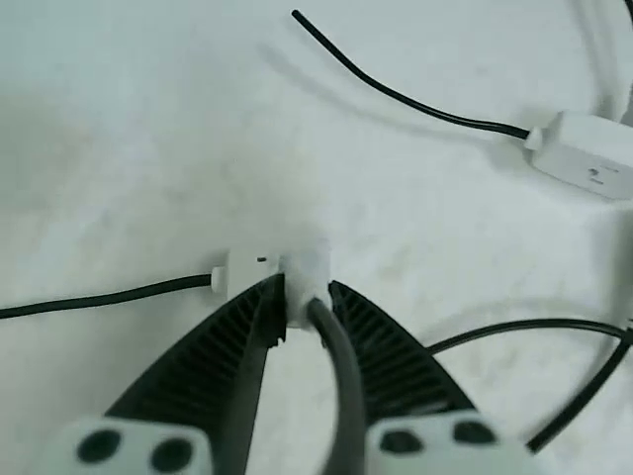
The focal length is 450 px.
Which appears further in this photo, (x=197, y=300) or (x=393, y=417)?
(x=197, y=300)

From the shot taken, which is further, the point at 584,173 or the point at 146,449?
the point at 584,173

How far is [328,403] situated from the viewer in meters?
0.203

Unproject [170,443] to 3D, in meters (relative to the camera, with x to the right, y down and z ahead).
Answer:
(-0.023, 0.035, 0.075)

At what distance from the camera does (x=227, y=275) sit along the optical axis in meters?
0.212

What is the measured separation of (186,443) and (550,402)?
0.182 metres

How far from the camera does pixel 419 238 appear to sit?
0.732ft

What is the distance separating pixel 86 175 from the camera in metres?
0.240

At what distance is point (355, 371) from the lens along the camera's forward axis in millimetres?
95

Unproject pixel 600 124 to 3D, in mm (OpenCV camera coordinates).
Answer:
(134, -50, 208)

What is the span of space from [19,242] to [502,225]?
0.799 ft

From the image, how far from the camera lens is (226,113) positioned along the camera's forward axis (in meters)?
0.249

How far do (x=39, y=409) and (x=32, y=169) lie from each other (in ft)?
0.403

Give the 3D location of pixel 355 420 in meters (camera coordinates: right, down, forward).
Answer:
(0.008, 0.034, 0.082)

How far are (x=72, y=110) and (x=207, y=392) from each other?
8.75 inches

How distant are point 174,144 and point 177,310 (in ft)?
0.294

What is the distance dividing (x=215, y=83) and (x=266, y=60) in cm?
3.2

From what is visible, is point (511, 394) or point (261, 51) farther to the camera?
point (261, 51)

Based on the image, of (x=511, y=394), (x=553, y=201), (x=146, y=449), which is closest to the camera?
(x=146, y=449)

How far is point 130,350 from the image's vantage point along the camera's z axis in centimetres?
21.2

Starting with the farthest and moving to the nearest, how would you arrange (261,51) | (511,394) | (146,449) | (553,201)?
(261,51) → (553,201) → (511,394) → (146,449)

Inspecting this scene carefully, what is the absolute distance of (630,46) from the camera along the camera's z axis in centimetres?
25.1

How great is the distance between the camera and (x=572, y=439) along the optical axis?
0.640 feet
